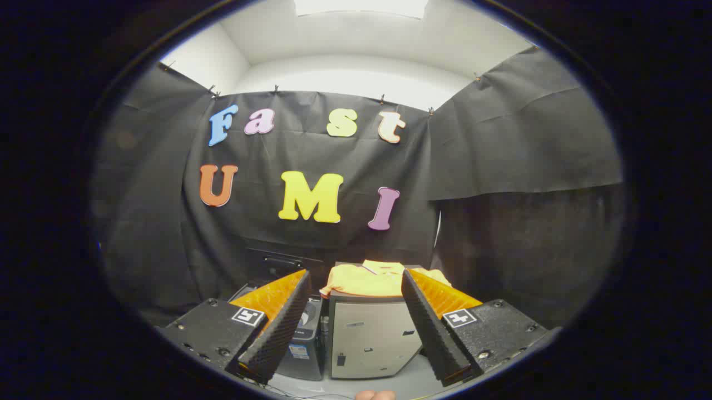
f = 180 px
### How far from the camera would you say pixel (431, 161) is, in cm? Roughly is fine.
112 cm

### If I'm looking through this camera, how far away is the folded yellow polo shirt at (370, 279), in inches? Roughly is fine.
21 in

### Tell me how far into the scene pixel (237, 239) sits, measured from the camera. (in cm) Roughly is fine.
94 cm

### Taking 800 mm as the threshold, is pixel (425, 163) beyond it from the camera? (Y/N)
Y

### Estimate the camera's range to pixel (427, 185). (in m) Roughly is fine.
1.11 m

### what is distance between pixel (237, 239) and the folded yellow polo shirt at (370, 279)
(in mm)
925 mm

